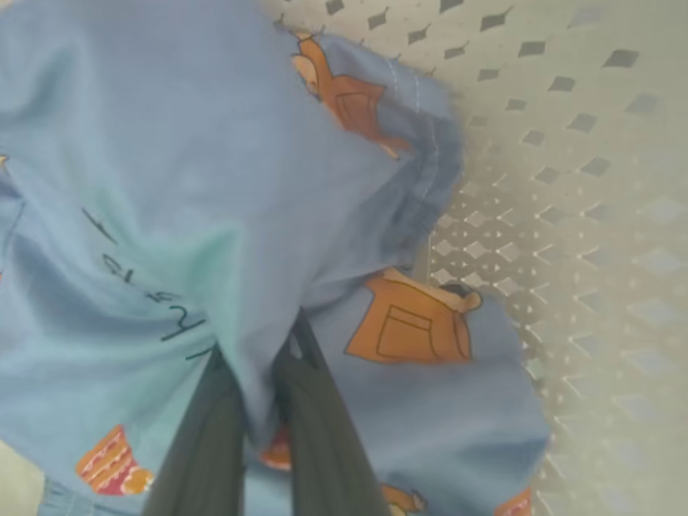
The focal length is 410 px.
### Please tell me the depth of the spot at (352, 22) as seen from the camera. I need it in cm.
10.5

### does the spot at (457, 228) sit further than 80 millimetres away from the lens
Yes.

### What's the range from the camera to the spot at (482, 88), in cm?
11.6

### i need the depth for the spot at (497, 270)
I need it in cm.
14.8

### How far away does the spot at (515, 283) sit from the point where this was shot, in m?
0.143

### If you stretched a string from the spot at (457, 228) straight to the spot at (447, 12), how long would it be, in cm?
7.6

